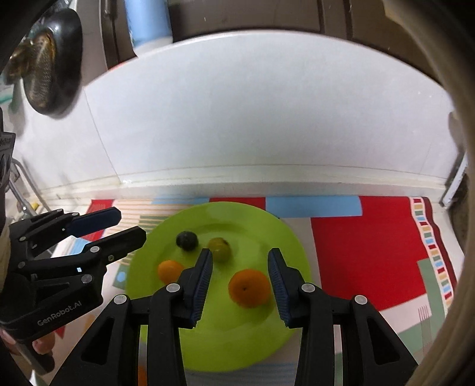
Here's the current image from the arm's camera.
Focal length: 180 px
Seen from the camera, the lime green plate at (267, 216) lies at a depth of 242 mm.
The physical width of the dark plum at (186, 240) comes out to 29 mm.
